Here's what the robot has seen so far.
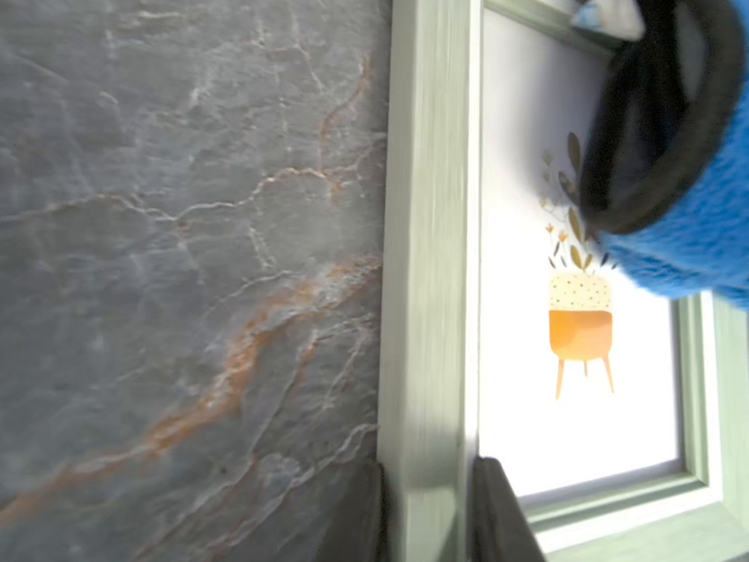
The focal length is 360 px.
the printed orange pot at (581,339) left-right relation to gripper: Right
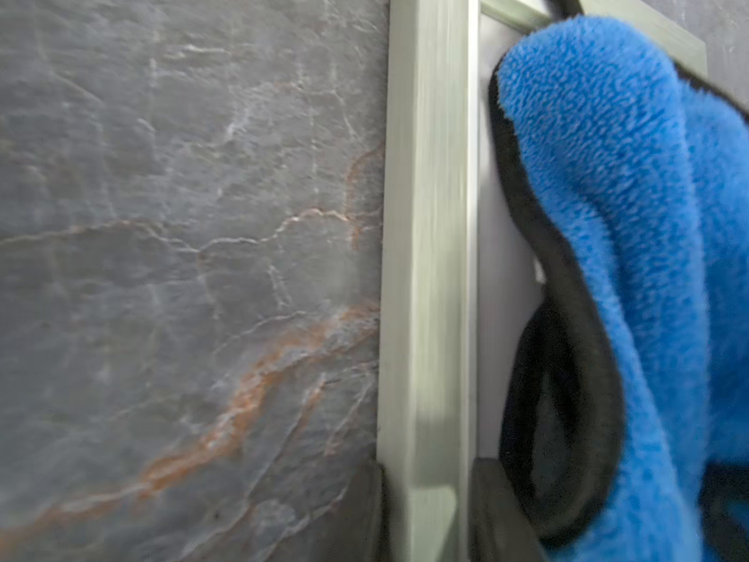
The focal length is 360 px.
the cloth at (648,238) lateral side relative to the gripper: Right
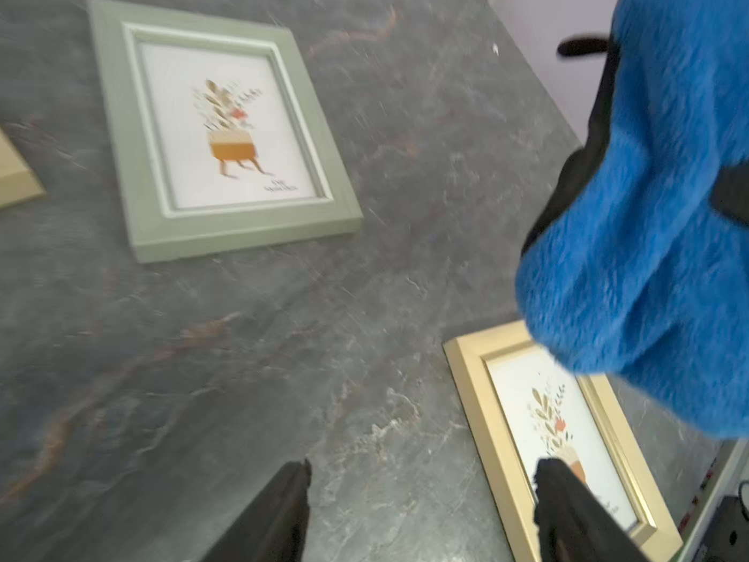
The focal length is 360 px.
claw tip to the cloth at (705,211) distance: 0.133 m
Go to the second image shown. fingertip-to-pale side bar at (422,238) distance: 0.060 m
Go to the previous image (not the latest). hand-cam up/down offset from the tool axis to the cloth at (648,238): 0.056 m up
